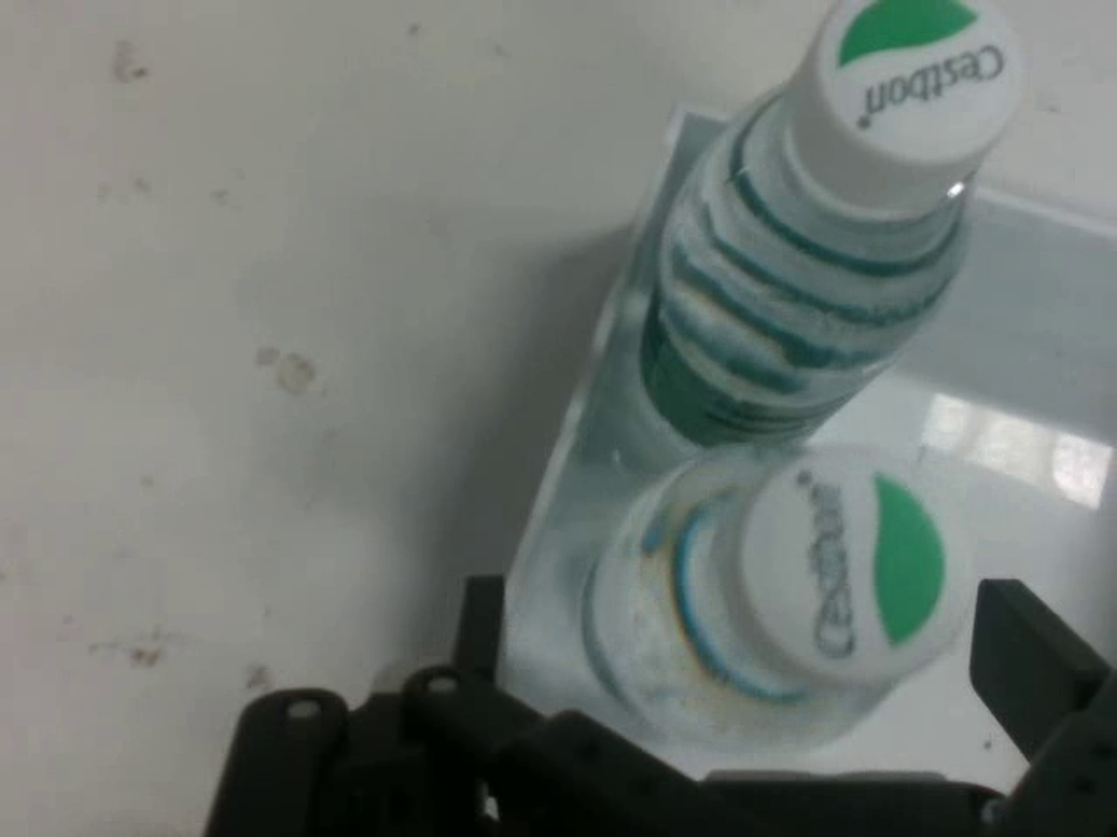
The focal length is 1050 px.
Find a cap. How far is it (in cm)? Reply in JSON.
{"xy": [904, 91], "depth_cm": 15.6}
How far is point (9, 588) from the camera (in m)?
0.327
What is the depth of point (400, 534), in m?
0.330
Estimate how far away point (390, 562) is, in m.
0.328
